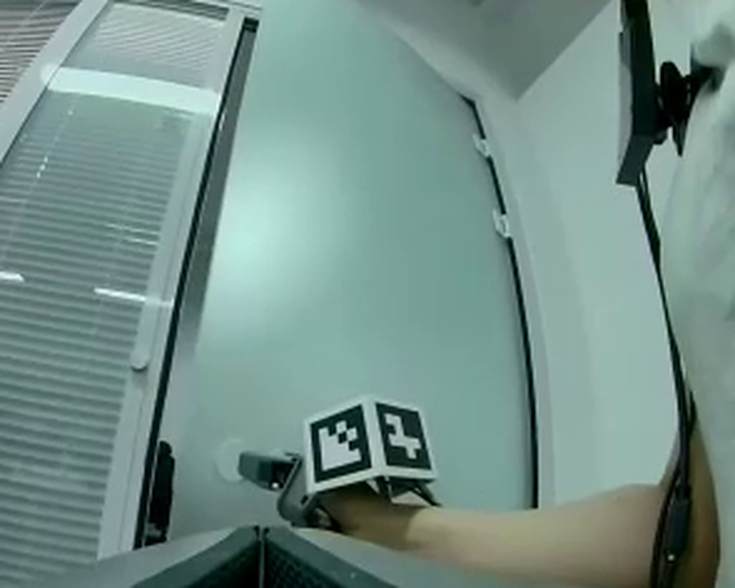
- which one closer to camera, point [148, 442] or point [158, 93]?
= point [148, 442]
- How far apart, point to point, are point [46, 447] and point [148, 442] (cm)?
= 17.4
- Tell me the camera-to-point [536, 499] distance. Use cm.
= 79.4
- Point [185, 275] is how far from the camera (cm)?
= 61.1
